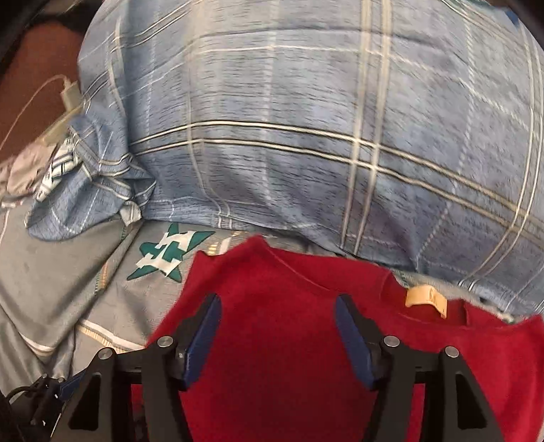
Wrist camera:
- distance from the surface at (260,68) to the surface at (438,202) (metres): 0.17
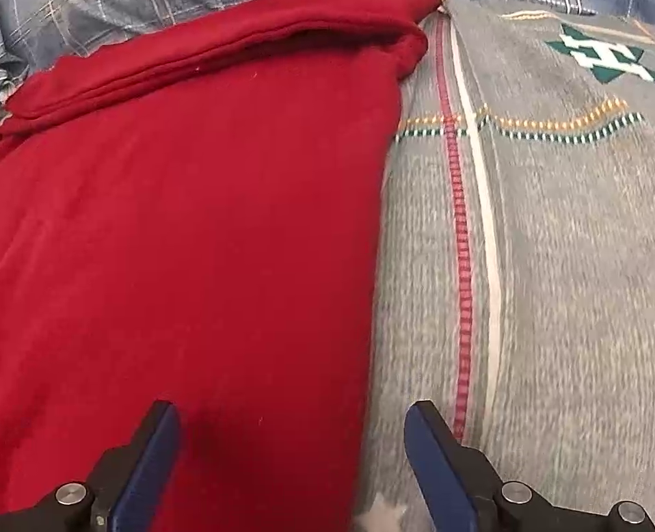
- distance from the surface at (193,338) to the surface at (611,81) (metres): 0.27
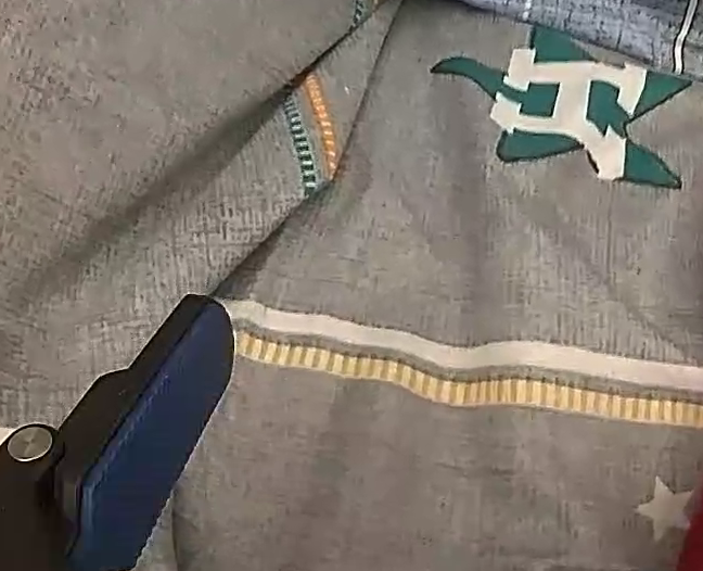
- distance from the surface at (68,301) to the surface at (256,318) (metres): 0.05
